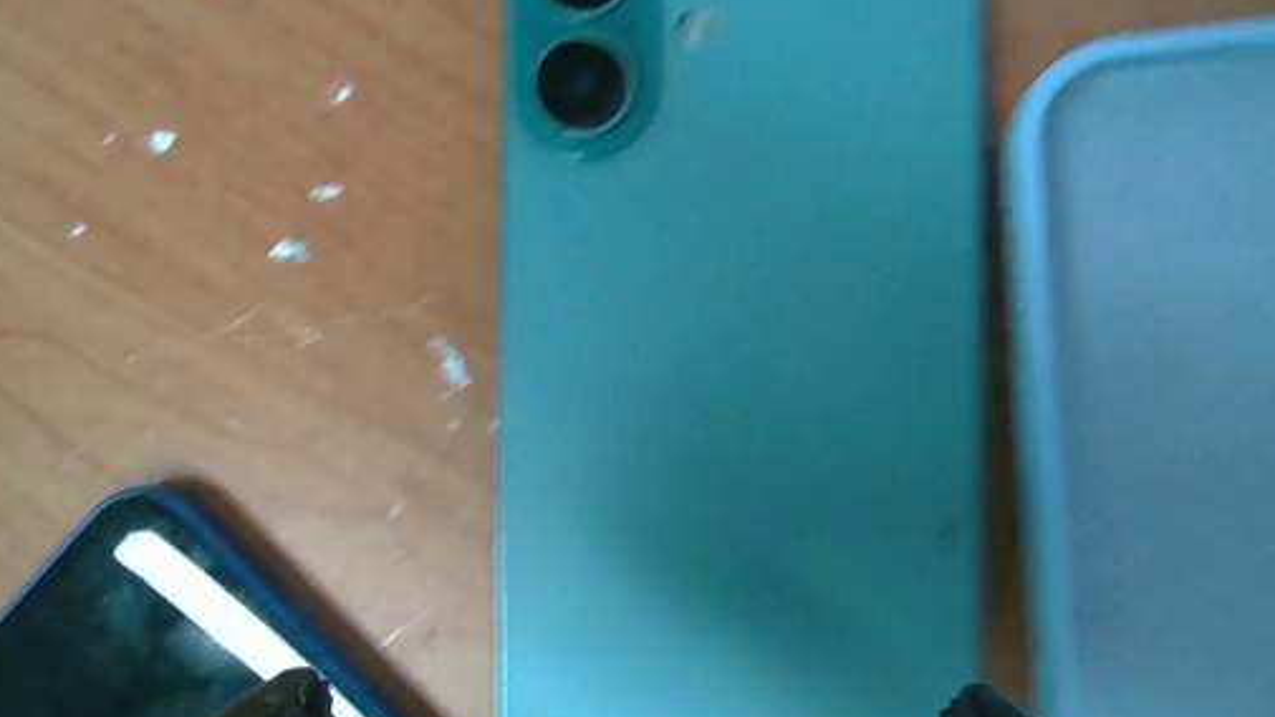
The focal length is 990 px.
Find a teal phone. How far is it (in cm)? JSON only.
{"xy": [743, 359], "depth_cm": 14.9}
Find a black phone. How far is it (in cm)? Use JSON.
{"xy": [61, 682], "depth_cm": 16.0}
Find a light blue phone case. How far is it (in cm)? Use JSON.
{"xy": [1235, 435], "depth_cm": 14.1}
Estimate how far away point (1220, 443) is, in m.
0.141
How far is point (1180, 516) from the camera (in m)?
0.142
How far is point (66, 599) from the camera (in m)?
0.160
